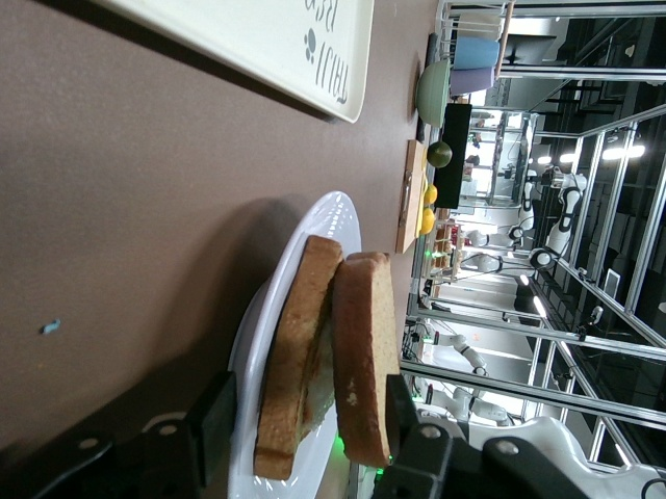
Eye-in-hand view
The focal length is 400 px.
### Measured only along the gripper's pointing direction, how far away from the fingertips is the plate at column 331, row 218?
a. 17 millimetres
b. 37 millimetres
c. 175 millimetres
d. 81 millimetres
d. 81 millimetres

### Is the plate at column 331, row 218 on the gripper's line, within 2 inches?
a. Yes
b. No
b. No

